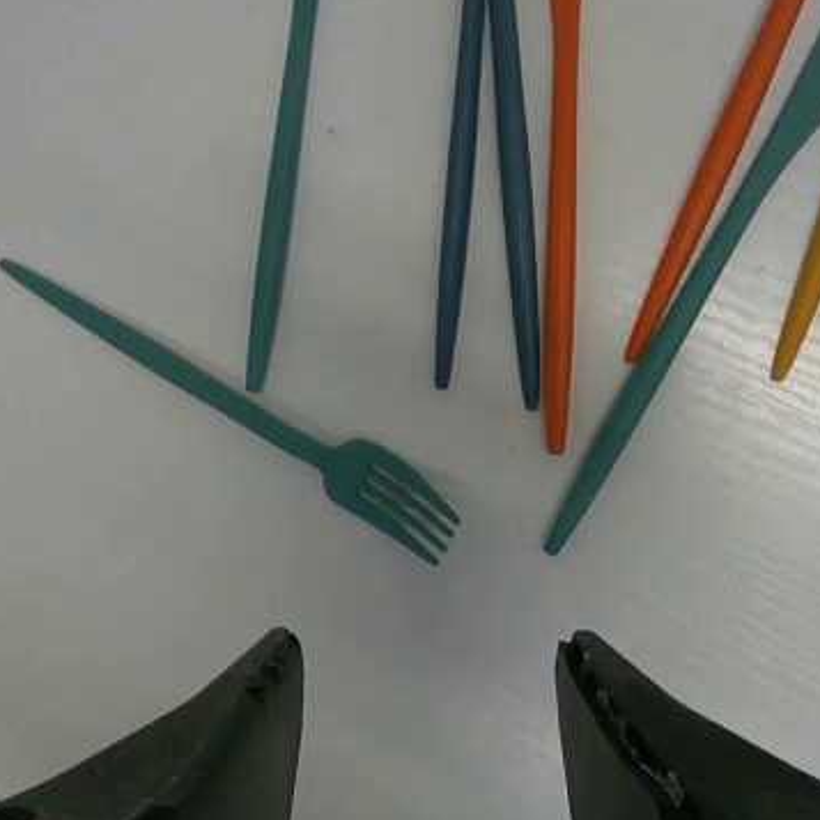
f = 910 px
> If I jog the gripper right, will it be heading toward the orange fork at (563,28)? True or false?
true
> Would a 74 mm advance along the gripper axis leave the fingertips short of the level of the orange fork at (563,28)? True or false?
true
